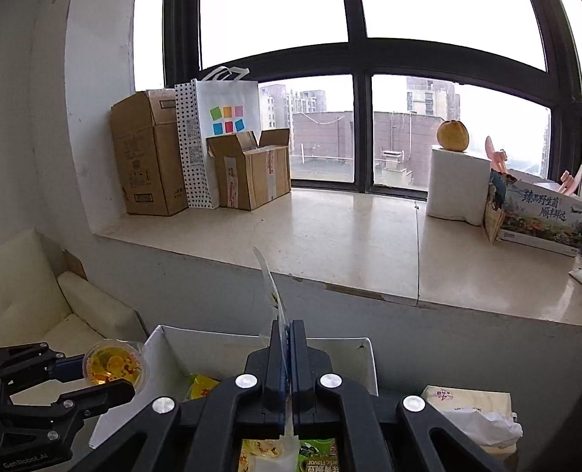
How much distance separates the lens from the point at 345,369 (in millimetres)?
306

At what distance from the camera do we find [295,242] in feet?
1.736

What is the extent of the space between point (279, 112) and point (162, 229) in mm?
586

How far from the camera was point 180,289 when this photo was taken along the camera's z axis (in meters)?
0.559

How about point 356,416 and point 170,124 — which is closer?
point 356,416

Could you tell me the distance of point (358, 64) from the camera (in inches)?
27.56

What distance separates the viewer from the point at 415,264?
42.8 centimetres

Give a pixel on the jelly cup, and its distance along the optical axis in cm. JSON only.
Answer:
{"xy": [114, 363], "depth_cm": 13.0}

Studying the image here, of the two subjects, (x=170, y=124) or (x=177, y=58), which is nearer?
(x=170, y=124)

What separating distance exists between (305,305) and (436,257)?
0.264 metres

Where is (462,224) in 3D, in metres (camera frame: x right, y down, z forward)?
(0.443, -0.039, 0.589)

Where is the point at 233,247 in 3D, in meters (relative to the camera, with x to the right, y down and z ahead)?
(-0.115, 0.022, 0.523)

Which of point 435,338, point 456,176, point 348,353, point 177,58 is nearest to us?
point 348,353

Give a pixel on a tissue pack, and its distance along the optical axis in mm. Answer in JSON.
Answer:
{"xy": [478, 413], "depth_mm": 175}

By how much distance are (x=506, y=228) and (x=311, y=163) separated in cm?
67.5

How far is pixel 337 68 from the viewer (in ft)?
2.404

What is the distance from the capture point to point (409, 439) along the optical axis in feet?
0.161

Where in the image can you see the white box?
(333, 352)

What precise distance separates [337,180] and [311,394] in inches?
35.45

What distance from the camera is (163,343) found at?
328 millimetres
